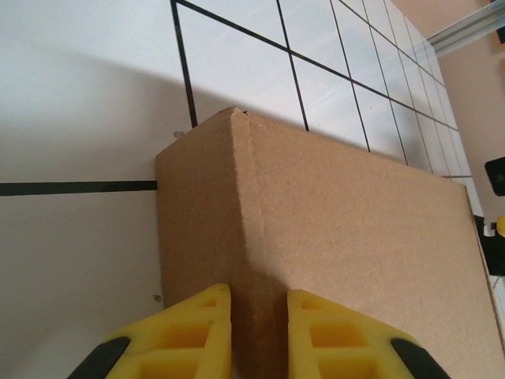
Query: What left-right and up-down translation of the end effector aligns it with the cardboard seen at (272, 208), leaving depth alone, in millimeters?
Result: right by 5 millimeters / up by 23 millimeters
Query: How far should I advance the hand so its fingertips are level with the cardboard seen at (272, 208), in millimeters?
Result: 18 millimeters
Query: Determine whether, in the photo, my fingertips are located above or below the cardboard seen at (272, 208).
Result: below
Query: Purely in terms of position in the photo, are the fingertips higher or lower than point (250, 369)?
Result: higher
